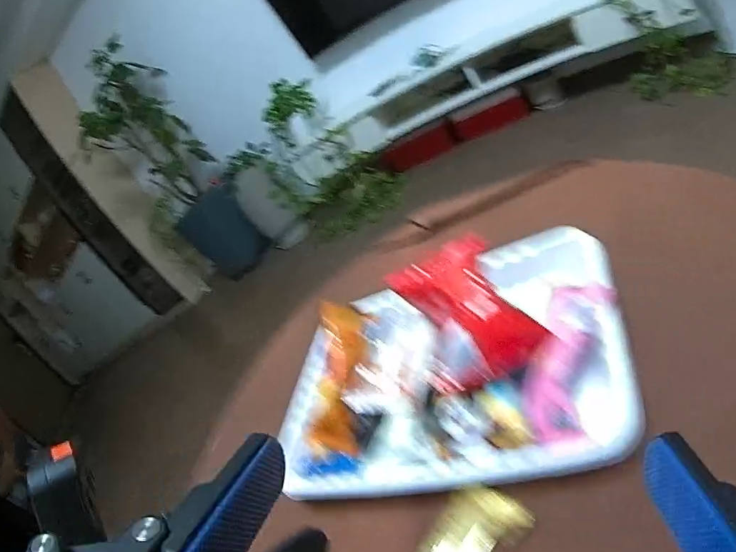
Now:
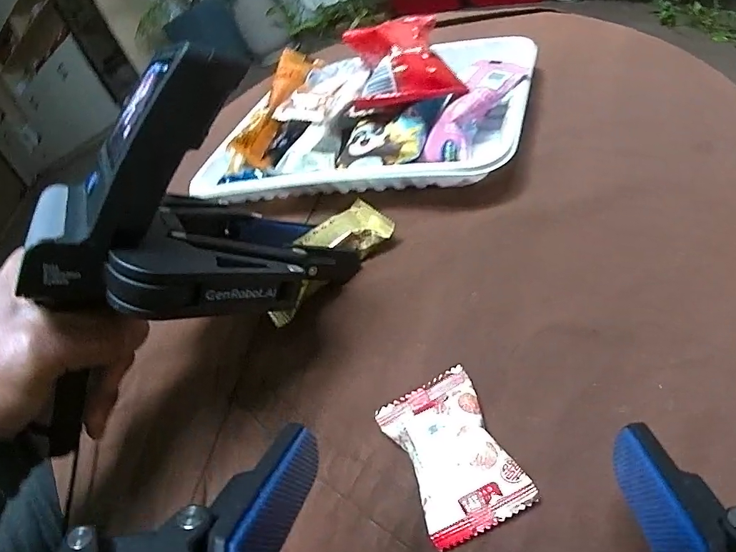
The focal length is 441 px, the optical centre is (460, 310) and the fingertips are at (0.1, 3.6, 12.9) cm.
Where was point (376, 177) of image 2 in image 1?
[494, 471]
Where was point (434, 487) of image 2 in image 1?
out of view
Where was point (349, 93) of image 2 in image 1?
[423, 365]
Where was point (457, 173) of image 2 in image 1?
[590, 457]
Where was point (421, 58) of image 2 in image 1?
[491, 310]
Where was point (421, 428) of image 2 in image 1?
out of view
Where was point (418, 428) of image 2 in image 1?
out of view
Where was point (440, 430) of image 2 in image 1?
out of view
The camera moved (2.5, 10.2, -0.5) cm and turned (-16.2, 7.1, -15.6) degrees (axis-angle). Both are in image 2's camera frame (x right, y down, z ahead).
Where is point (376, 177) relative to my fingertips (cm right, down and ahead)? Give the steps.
Match in image 1: (494, 471)
Lens distortion: too large to triangulate
Estimated depth ~ 26.2 cm
Right of the camera ~ -5.3 cm
Down from the camera ~ -8.3 cm
Offset = (right, down, depth) - fingertips = (-5.3, -8.3, 26.2) - (0.1, 3.6, 12.9) = (-5.4, -11.9, 13.3) cm
Is that point where the fingertips would close? no
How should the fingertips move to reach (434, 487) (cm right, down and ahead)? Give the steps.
Match in image 1: out of view, so can't triangulate
Estimated depth ~ 16.1 cm
Right of the camera ~ -1.0 cm
Down from the camera ~ 6.8 cm
Offset = (right, down, depth) - fingertips = (-1.0, 6.8, 16.1) - (0.1, 3.6, 12.9) = (-1.1, 3.2, 3.2) cm
Is that point where the fingertips would close? no
